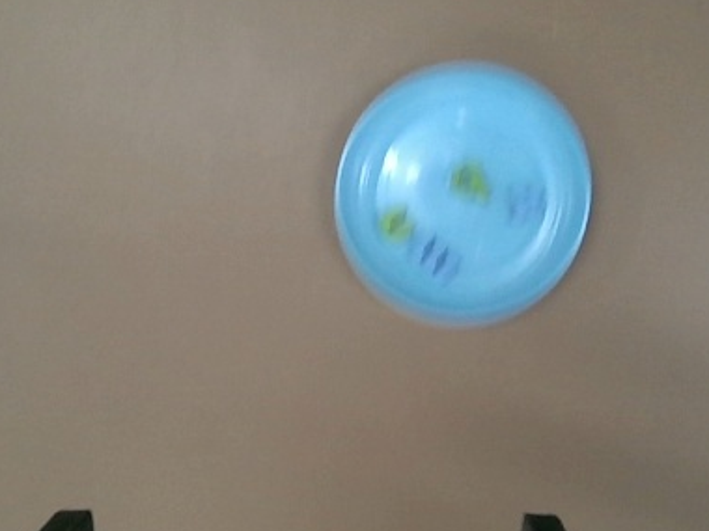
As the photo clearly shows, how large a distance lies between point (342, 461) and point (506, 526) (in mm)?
152

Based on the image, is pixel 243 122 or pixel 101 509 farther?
pixel 101 509

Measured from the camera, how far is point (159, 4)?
61.3 cm

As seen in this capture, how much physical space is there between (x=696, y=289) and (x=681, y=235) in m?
0.046

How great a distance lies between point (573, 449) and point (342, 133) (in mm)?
329

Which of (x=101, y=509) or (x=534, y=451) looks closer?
(x=534, y=451)

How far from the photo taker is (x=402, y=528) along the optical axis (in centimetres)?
62.6

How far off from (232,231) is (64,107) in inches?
7.23

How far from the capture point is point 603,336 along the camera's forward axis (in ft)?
1.951

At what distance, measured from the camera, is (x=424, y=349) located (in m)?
0.612

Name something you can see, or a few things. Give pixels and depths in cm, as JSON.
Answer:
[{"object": "blue plate", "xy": [394, 135], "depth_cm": 58.9}]

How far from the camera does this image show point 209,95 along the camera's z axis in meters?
0.615

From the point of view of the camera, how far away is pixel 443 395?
61.3cm

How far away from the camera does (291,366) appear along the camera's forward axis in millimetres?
626

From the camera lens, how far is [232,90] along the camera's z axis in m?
0.612

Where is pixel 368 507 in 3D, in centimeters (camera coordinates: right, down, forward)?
(1.2, 21.2, 62.8)

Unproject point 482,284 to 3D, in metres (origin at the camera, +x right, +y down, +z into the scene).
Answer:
(0.104, 0.015, 0.591)

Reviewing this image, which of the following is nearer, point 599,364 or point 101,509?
point 599,364
